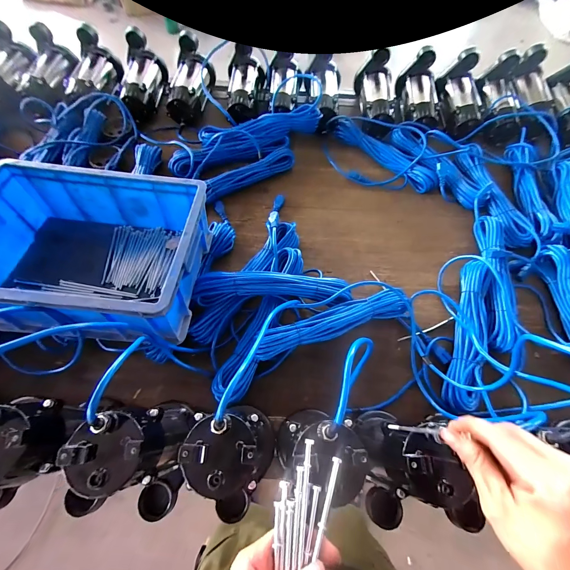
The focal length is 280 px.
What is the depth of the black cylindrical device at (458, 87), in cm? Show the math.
Edges: (461, 52), (465, 136)
Actual span ≈ 26.9 cm
Span in the image = √((465 - 461)² + (136 - 52)²) = 84 px
Distance from the camera = focal length · actual span / span in the image = 280 · 26.9 / 84 = 89.7 cm
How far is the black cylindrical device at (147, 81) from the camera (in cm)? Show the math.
Edges: (145, 36), (137, 123)
Actual span ≈ 27.7 cm
Span in the image = √((145 - 137)² + (123 - 36)²) = 87 px
Distance from the camera = focal length · actual span / span in the image = 280 · 27.7 / 87 = 89.1 cm
